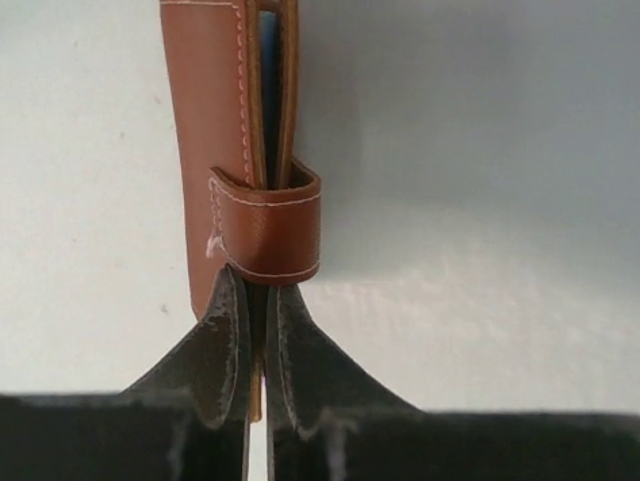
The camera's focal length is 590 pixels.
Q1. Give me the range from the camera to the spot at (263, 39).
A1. 4.6 in

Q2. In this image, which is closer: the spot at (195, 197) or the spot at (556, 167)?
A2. the spot at (556, 167)

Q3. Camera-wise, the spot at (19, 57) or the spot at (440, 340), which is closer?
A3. the spot at (440, 340)

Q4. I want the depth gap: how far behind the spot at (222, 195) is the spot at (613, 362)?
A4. 1.0 in

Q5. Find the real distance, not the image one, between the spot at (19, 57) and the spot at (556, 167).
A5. 8.7 in

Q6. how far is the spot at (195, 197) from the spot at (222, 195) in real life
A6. 1.7 in

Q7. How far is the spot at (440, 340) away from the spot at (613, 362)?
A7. 1.8 in

